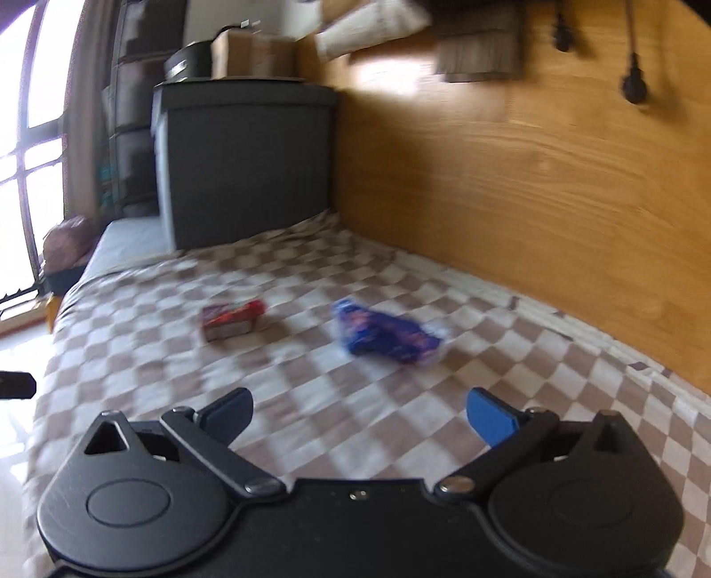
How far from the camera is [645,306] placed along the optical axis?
0.269 metres

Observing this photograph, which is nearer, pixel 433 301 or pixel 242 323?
pixel 242 323

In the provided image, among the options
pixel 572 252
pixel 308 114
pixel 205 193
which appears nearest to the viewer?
pixel 572 252

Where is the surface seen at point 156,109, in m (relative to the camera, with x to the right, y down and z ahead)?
(-0.396, -0.382, 0.452)

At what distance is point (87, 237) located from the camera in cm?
112.6

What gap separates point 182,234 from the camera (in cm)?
54.4

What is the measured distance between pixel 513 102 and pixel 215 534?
1.530 feet

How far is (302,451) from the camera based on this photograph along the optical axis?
0.234 meters

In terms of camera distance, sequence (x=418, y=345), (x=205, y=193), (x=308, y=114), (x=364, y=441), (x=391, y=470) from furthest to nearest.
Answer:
(x=308, y=114), (x=205, y=193), (x=418, y=345), (x=364, y=441), (x=391, y=470)

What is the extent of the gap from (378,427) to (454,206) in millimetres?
344

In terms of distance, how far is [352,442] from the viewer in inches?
9.58

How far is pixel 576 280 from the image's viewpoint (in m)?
0.338

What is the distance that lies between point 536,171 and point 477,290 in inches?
7.35

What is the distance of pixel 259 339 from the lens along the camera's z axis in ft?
1.188

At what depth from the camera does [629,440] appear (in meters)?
0.062

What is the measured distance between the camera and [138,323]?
1.212 feet

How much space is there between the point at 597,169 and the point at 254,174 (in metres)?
0.570

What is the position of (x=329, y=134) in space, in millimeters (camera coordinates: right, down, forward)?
(-73, -372, 634)

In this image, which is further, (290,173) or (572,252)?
(290,173)

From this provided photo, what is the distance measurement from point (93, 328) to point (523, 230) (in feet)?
1.950

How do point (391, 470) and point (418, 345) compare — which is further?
point (418, 345)

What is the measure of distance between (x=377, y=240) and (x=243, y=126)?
0.343 m

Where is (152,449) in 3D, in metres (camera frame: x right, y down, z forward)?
(-0.061, 0.040, 0.075)
